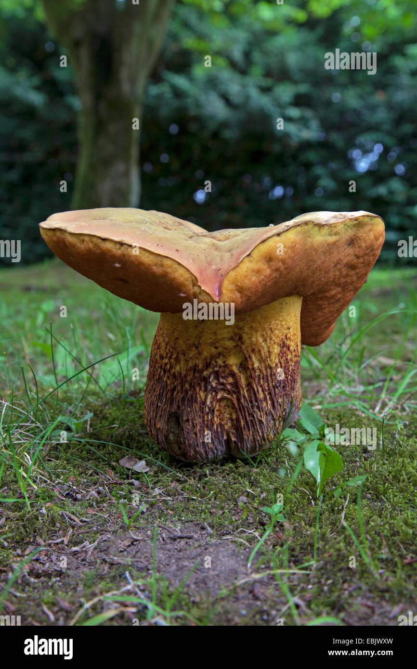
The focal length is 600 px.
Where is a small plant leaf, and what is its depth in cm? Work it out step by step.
Location: (322, 462)
Endpoints: (316, 439), (320, 494)
Size in pixels = √((320 − 316)² + (494 − 439)²) = 55 px
Real size ≈ 2.3 cm
Depth = focal length × real size / size in pixels = 600 × 2.3 / 55 = 25.1 cm
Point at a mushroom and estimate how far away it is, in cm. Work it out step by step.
Location: (222, 312)
Endpoints: (45, 240), (329, 334)
Size in pixels = √((329 − 45)² + (334 − 240)²) = 299 px
Real size ≈ 13.8 cm
Depth = focal length × real size / size in pixels = 600 × 13.8 / 299 = 27.7 cm
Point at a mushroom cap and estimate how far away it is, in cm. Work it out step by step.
Location: (221, 259)
Endpoints: (45, 240), (369, 269)
Size in pixels = √((369 − 45)² + (269 − 240)²) = 325 px
Real size ≈ 13.7 cm
Depth = focal length × real size / size in pixels = 600 × 13.7 / 325 = 25.3 cm
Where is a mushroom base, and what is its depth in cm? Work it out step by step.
Location: (223, 381)
Endpoints: (151, 436), (298, 327)
Size in pixels = √((298 − 151)² + (436 − 327)²) = 183 px
Real size ≈ 8.7 cm
Depth = focal length × real size / size in pixels = 600 × 8.7 / 183 = 28.5 cm
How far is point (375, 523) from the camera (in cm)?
24.4
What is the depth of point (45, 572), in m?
0.231
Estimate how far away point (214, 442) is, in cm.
28.8
